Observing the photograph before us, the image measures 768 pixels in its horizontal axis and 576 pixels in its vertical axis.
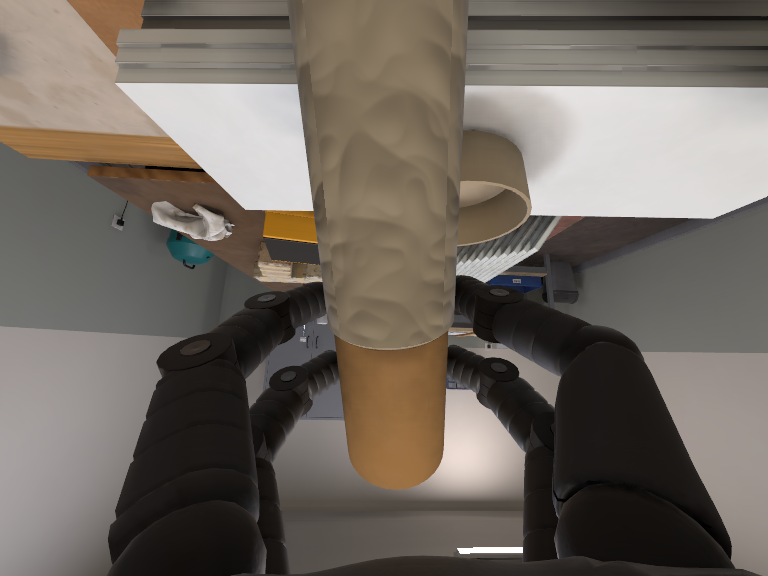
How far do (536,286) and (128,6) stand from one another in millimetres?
3465

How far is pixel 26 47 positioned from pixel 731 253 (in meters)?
3.40

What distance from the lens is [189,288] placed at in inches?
109.30

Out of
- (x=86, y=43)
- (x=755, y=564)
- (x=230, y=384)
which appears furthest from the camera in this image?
(x=755, y=564)

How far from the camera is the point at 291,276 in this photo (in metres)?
1.16

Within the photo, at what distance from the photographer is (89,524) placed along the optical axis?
1.85m

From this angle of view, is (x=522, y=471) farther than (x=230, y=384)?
Yes

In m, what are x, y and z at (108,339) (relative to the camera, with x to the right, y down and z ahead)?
(-1.881, 0.352, 1.929)

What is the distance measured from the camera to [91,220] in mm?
1777

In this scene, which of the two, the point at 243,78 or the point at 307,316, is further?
the point at 243,78

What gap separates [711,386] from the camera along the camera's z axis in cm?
211.5

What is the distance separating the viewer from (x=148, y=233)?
2.24m

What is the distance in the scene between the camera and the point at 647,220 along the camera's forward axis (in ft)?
7.62

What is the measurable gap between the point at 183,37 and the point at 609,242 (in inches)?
138.48

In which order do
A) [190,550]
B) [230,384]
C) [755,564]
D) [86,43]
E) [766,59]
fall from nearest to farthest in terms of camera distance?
[190,550] → [230,384] → [766,59] → [86,43] → [755,564]

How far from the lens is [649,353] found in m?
2.59

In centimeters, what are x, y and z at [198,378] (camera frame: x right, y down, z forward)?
(-4.1, 2.0, 6.3)

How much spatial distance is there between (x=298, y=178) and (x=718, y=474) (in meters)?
3.40

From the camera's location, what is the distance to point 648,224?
94.20 inches

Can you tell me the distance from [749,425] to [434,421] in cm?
313.4

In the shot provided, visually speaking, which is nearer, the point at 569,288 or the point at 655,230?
the point at 655,230

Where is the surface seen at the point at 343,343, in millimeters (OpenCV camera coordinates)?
(-16, 22, 112)

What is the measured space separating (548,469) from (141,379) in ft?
9.79
